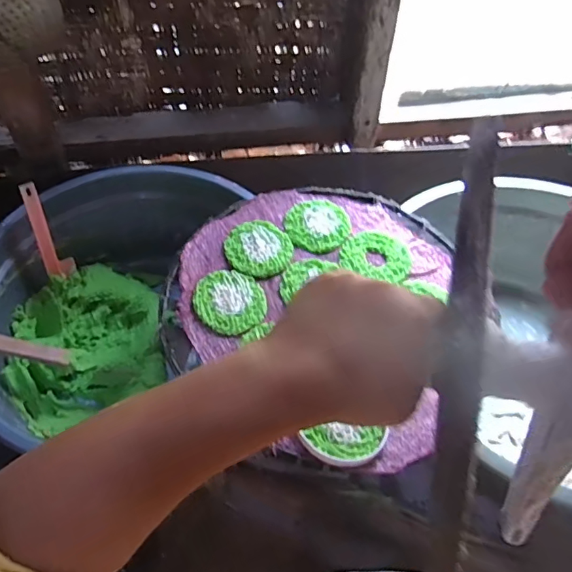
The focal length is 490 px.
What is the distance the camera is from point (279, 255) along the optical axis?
0.595 metres

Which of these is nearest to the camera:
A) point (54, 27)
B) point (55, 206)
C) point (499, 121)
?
point (54, 27)

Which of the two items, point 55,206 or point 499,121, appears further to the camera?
point 499,121

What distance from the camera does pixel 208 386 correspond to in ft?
0.821

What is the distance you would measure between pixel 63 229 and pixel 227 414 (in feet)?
1.861

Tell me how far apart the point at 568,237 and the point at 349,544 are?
0.453 m

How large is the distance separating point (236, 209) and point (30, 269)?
308 millimetres

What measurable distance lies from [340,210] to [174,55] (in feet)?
1.291

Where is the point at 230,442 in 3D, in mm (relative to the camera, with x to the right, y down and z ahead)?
(-31, 79, 258)

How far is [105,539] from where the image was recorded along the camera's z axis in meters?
0.242

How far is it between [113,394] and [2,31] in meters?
0.466

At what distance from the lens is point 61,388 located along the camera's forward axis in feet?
2.162

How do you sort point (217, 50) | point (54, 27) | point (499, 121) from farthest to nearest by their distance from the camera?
point (499, 121), point (217, 50), point (54, 27)

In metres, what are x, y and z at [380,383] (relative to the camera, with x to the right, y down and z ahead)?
(0.045, 0.049, 0.265)

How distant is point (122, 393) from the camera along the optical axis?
2.154 ft

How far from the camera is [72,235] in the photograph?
71.9 centimetres

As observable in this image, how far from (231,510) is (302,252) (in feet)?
1.050

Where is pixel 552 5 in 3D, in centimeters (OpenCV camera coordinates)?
(48.7, -53.1, 97.3)

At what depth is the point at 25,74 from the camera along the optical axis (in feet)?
1.869

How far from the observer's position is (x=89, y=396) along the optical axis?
0.673 meters

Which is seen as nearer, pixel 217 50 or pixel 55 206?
pixel 55 206

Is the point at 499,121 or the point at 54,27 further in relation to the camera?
the point at 499,121

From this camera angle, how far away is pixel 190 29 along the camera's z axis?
737mm
